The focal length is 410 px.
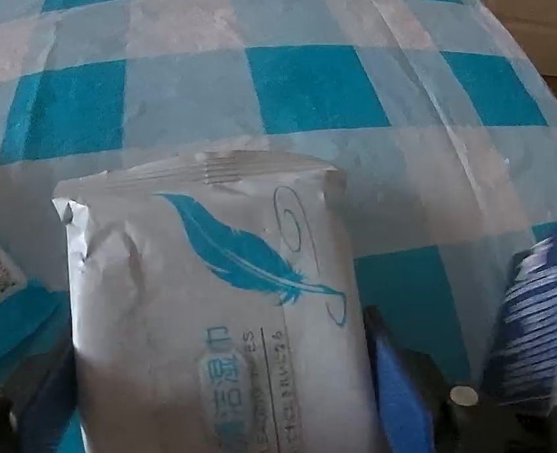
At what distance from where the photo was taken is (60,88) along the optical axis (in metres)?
0.17

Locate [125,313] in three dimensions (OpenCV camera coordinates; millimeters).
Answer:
(-38, 22, 94)

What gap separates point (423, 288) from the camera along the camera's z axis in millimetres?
149

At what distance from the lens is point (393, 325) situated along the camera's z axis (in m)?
0.14

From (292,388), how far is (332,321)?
20 millimetres

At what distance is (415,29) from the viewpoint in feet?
0.75

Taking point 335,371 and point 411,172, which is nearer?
point 335,371

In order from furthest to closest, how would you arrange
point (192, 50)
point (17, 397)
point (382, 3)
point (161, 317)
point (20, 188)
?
point (382, 3)
point (192, 50)
point (20, 188)
point (161, 317)
point (17, 397)

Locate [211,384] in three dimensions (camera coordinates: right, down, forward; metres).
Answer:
(-0.015, 0.038, 0.091)

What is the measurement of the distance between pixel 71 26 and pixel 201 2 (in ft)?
0.26

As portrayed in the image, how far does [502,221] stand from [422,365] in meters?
0.11

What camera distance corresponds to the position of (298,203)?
110mm

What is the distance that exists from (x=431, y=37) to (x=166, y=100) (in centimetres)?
17.2

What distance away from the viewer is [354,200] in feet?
0.53

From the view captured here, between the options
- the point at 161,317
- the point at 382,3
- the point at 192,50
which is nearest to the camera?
the point at 161,317

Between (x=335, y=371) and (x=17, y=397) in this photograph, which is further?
(x=335, y=371)

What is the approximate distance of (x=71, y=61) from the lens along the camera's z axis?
17.9cm

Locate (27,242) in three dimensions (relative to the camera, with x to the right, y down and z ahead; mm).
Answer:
(-96, 7, 134)

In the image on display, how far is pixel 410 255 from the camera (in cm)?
15.4

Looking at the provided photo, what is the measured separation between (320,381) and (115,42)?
194mm

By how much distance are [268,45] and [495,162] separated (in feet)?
0.44

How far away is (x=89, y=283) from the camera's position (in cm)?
9.4

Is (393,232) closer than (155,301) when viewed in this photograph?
No
